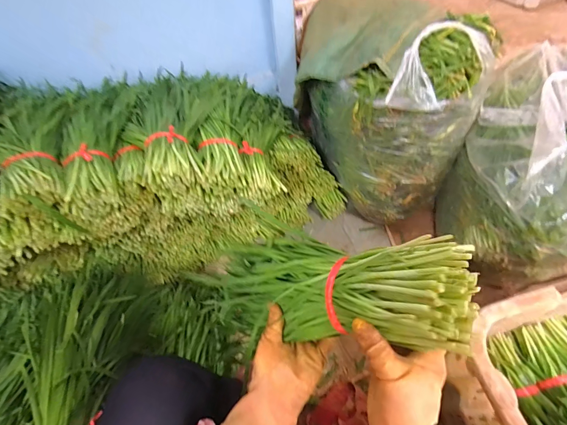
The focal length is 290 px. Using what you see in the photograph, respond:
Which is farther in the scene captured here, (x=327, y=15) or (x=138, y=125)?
(x=327, y=15)

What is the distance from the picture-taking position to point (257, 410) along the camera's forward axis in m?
0.312

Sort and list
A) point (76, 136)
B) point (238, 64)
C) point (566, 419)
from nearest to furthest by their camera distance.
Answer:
point (566, 419) → point (76, 136) → point (238, 64)

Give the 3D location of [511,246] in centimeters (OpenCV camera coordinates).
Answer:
(51.2, 7.6, 65.3)

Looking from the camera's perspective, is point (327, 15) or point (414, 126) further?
point (327, 15)

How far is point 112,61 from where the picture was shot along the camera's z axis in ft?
2.535

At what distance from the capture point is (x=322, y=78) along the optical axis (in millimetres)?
693

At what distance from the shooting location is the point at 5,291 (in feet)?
2.052

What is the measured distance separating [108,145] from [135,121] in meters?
0.087

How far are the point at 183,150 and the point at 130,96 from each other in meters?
0.274

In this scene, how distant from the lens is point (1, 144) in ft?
1.798

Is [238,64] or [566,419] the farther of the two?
[238,64]

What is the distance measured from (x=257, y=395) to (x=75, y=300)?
47.7 centimetres

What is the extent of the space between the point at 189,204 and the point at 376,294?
46.6 cm

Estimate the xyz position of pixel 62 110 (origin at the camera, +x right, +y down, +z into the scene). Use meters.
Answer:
(-0.496, -0.229, 0.655)

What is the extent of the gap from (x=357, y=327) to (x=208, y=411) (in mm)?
260

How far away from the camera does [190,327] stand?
0.721 m

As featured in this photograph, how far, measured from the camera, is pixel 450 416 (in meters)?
0.626

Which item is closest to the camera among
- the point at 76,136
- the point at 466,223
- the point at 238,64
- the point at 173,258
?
the point at 76,136

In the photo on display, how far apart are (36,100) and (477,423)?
43.18 inches

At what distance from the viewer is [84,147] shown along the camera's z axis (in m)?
0.569

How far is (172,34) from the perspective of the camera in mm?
820

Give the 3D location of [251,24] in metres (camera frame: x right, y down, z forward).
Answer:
(-0.093, -0.554, 0.857)
